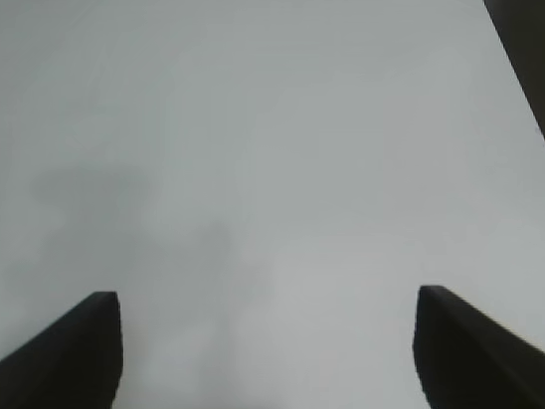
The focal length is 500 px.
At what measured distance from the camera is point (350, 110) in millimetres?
476

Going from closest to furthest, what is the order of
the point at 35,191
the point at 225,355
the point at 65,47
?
the point at 225,355 → the point at 35,191 → the point at 65,47

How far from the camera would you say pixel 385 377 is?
108mm

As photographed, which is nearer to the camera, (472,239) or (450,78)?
(472,239)

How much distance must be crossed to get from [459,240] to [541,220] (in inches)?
2.76

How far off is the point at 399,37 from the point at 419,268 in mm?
266

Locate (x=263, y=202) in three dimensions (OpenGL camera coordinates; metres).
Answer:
(-0.008, 0.002, -0.423)

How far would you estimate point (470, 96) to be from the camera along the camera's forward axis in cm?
48.4

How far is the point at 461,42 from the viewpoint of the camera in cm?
52.4

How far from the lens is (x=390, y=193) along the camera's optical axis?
42.6 cm

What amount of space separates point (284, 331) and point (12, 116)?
1.103 feet

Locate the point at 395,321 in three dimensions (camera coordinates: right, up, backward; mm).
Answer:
(24, -23, -100)

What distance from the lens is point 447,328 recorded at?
0.102 meters

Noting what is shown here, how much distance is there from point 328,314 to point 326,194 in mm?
105

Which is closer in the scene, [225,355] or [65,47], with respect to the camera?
[225,355]

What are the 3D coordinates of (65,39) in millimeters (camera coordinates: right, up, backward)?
(-227, 181, -537)

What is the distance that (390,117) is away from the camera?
18.51 inches

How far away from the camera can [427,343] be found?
3.57 inches

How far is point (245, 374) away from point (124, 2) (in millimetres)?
442

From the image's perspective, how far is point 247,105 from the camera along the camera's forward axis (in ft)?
1.578

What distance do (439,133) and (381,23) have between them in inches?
6.27

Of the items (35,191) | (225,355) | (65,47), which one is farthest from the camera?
(65,47)

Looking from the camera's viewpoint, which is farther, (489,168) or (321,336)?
(489,168)
